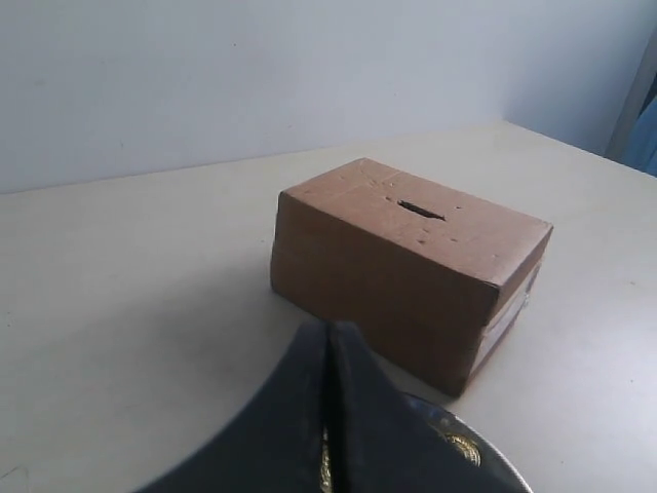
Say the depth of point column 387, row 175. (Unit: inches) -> 19.0 in
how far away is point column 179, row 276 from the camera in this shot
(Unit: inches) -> 18.9 in
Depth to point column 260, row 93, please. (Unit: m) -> 0.719 m
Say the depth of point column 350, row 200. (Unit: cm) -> 42.1 cm
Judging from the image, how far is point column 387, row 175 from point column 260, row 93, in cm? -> 31.2 cm
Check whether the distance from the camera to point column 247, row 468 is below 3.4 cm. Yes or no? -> no
